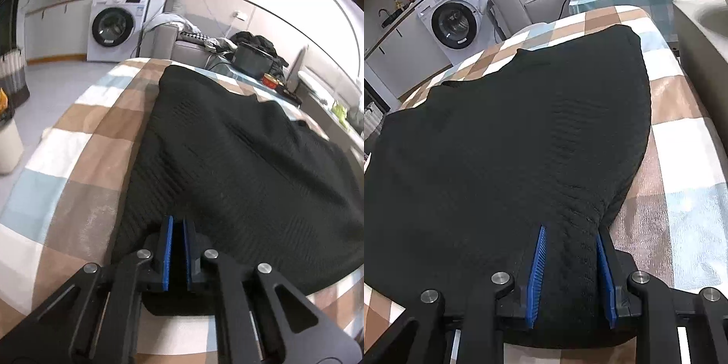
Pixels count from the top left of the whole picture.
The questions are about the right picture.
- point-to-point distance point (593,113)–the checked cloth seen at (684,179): 0.100 meters
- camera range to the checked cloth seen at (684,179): 0.142 meters
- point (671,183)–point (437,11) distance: 2.520 meters
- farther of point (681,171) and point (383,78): point (383,78)
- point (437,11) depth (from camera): 1.670 meters
